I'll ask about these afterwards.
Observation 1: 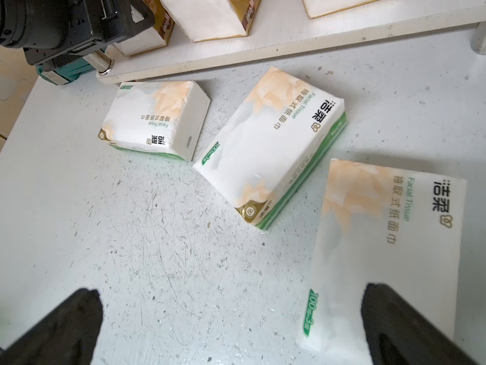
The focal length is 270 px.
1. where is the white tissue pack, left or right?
right
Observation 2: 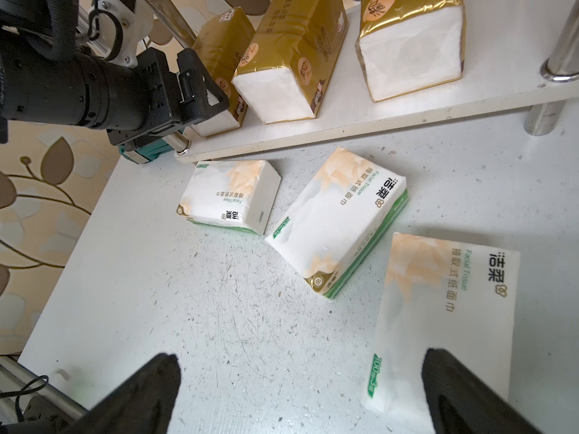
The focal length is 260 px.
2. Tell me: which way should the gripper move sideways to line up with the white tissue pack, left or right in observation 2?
right
